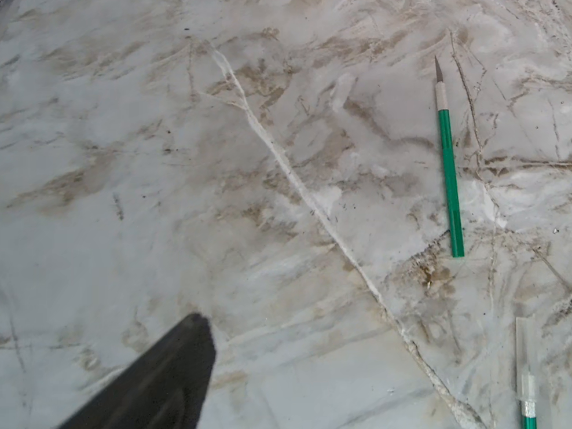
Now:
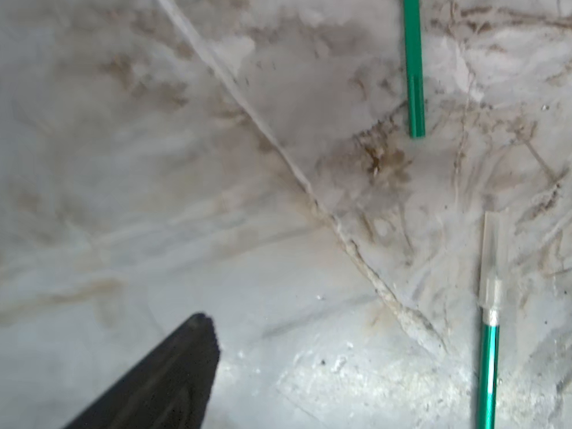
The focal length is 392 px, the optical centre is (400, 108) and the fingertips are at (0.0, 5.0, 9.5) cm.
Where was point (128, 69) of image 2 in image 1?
[259, 213]
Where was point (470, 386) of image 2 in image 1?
out of view
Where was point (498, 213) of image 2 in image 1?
[527, 319]
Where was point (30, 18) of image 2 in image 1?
[202, 182]
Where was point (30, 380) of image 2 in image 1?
out of view
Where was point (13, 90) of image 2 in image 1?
[187, 231]
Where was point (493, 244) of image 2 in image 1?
[524, 345]
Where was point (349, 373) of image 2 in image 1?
out of view
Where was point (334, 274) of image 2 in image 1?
[400, 370]
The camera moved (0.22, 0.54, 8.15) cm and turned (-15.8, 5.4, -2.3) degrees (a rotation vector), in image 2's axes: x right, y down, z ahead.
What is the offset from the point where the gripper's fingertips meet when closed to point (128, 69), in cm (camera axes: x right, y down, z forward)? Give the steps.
Match in image 1: (259, 213)
Lens distortion: small
With the camera's turn undone = (259, 213) rotated by (15.8, -5.4, 2.3) degrees = (219, 98)
Shift in x = 219 − 128 = 91 px
Pixels from centre = 219 − 400 = -181 px
Depth = (focal length × move right − pixels from centre × move ahead) ÷ shift = (392 × 0.22 − (-181) × 8.15) ÷ 91 = (86.24 − (-1475.15)) ÷ 91 = 1561.39 ÷ 91 = 17.2 cm
Right of the camera = (x − centre x) × depth ÷ focal length = (128 − 400) × 17.2 ÷ 392 = -11.9 cm
Down from the camera = (y − centre y) × depth ÷ focal length = (69 − 108) × 17.2 ÷ 392 = -1.7 cm
Offset = (right, down, depth) − fingertips = (-11.9, -1.7, 17.2) − (0.0, 5.0, 9.5) = (-11.9, -6.7, 7.7) cm
Would closing now pinch that exact spot? no
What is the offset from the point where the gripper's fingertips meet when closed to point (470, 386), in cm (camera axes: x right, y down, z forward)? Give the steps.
Match in image 1: out of view, so can't triangulate
Depth ≈ 18.4 cm
Right of the camera ≈ 3.3 cm
Down from the camera ≈ 12.2 cm
Offset = (right, down, depth) − fingertips = (3.3, 12.2, 18.4) − (0.0, 5.0, 9.5) = (3.3, 7.2, 8.9) cm
Would closing now pinch that exact spot? no
